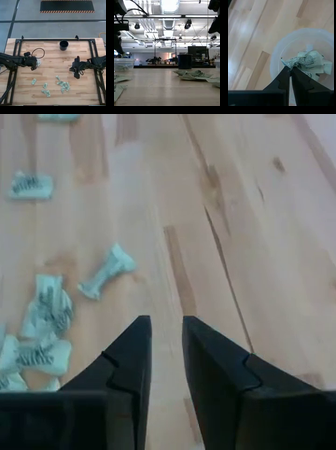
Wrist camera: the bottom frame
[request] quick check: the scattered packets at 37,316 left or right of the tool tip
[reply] Left
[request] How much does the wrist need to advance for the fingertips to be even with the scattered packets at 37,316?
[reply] 14 centimeters
